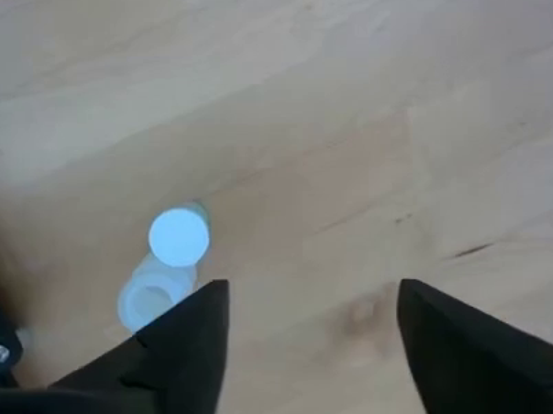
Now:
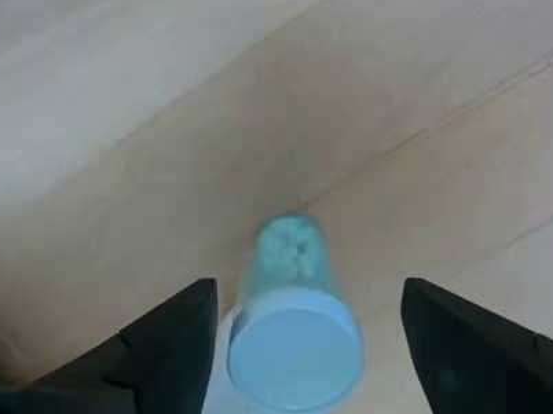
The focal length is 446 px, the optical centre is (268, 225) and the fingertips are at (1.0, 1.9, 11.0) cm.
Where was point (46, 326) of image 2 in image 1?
[33, 249]
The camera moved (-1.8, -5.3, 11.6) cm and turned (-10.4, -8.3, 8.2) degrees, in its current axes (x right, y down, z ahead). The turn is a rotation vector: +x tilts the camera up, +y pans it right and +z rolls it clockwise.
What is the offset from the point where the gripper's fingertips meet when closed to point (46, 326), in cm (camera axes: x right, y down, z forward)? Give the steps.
In image 1: (33, 249)
Lens distortion: small
With the camera's turn undone = (33, 249) rotated by (10.4, 8.3, -8.2) degrees = (110, 196)
Shift in y = 196 - 326 = -130 px
Pixels from centre = 196 - 225 = -29 px
Depth = (focal length * move down - pixels from centre * move ahead) / shift = (446 * (-5.3) - (-29) * 11.6) / (-130) = (-2363.8 - (-336.4)) / (-130) = -2027.4 / (-130) = 15.6 cm
Right of the camera = (x - centre x) * depth / focal length = (46 - 268) * 15.6 / 446 = -7.8 cm
Down from the camera = (y - centre y) * depth / focal length = (326 - 225) * 15.6 / 446 = 3.5 cm
Offset = (right, down, depth) - fingertips = (-7.8, 3.5, 15.6) - (1.0, 1.9, 11.0) = (-8.8, 1.6, 4.6) cm
Between the fingers? no
